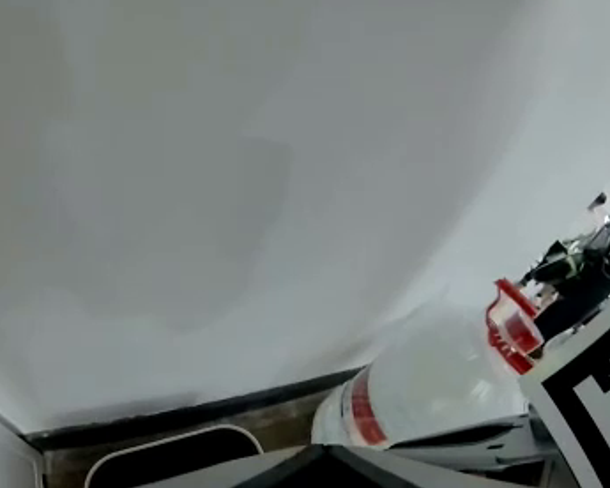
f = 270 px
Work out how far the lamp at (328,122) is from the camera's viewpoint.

no lamp visible

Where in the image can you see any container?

(172,458)

